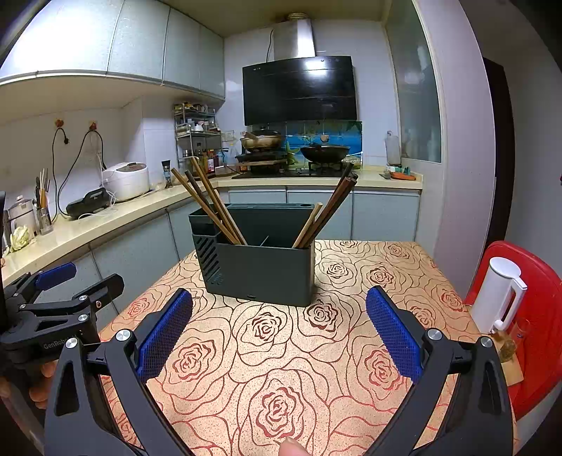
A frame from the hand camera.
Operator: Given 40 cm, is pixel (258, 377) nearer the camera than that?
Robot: Yes
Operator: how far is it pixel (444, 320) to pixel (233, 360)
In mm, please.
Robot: Estimated: 346 mm.
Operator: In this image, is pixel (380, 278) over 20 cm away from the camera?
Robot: Yes
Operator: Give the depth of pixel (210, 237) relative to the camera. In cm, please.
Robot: About 35.7 cm.
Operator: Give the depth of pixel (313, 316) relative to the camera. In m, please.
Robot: It's roughly 0.334 m from the lens.
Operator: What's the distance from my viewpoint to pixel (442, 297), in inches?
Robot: About 12.5 in.
